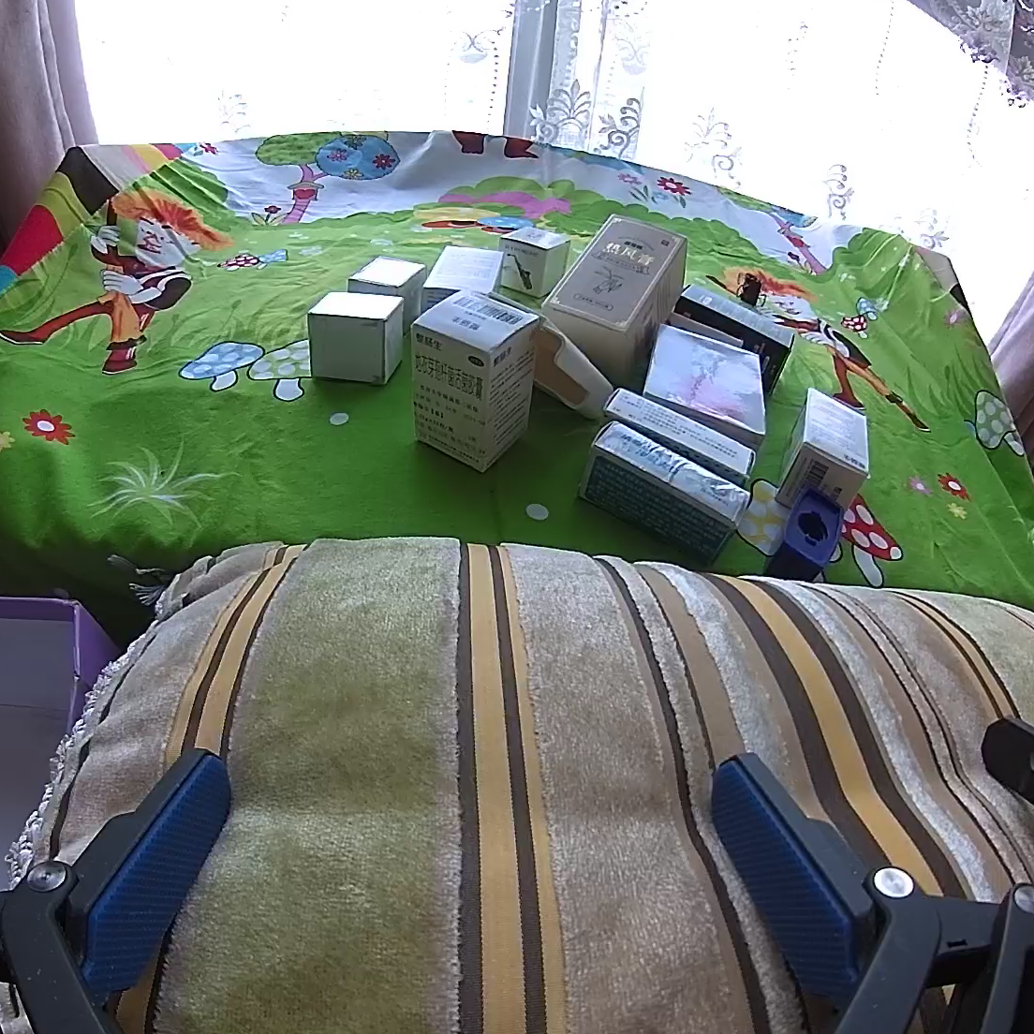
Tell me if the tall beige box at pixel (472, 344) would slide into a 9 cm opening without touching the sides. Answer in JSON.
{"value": true}

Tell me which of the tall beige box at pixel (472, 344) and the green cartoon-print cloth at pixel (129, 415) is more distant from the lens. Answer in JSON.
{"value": "green cartoon-print cloth"}

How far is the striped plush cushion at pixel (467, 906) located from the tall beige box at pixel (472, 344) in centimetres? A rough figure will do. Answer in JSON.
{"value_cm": 19}

